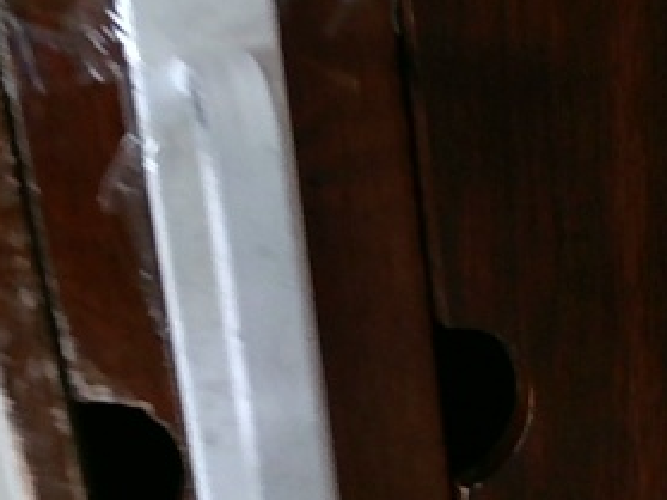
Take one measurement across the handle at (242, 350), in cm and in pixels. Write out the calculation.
Actual span ≈ 3.0 cm
Edges: (174, 362), (316, 339)
Span in the image = √((316 − 174)² + (362 − 339)²) = 144 px
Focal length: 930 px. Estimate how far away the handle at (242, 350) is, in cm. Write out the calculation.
Depth = focal length × actual span / span in the image = 930 × 3.0 / 144 = 19.4 cm
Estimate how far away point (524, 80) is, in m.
0.207
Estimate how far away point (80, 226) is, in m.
0.189
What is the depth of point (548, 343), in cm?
22.3
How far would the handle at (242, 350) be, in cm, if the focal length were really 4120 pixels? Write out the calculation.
Depth = focal length × actual span / span in the image = 4120 × 3.0 / 144 = 85.8 cm
